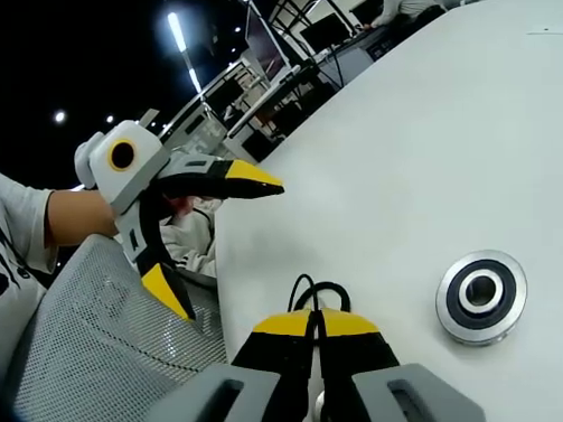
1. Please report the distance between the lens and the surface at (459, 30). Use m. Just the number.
0.297
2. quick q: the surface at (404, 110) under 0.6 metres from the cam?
yes
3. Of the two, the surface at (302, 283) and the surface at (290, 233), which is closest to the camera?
surface at (302, 283)
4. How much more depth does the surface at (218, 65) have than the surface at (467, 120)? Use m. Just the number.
4.128
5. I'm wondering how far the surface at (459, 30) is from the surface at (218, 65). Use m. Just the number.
5.127
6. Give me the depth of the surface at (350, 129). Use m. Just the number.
0.322
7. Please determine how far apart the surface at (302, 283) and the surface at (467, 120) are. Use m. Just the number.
0.204
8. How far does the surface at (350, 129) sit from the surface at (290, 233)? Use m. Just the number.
0.186
